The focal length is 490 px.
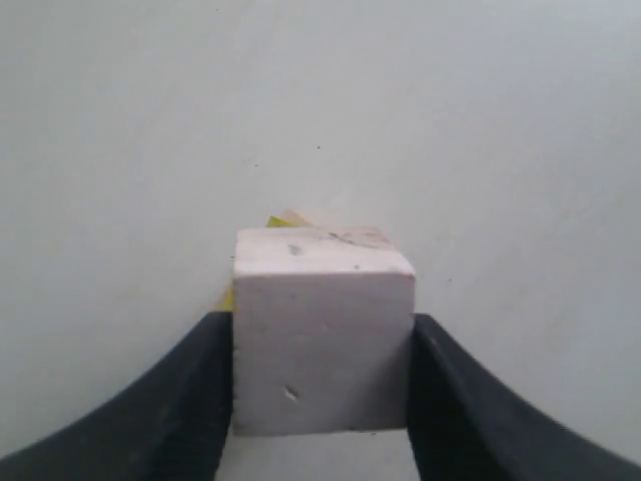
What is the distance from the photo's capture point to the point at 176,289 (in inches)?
14.09

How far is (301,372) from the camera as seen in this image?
107 mm

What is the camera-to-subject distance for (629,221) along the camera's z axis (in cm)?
37.6

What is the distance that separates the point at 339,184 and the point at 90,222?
0.601 ft

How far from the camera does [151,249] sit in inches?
14.17

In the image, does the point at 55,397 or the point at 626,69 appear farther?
the point at 626,69

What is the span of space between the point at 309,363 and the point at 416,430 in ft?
0.09

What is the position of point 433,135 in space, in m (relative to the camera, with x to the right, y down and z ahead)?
(0.087, -0.063, 0.375)

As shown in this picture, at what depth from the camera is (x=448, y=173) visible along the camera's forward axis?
374 mm

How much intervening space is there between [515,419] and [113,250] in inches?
13.19

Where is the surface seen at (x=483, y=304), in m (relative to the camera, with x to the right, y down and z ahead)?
(0.122, 0.063, 0.366)

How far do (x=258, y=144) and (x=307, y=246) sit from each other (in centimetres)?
25.9

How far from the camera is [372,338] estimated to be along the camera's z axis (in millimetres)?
107

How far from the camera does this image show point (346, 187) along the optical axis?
37.0 cm

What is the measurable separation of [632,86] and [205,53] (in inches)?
12.93

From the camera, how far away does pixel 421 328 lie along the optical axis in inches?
4.22

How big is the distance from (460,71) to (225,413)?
1.108ft

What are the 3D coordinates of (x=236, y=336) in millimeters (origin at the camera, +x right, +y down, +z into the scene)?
(-17, 25, 106)

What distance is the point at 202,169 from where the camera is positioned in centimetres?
36.7

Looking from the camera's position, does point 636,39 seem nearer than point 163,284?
No
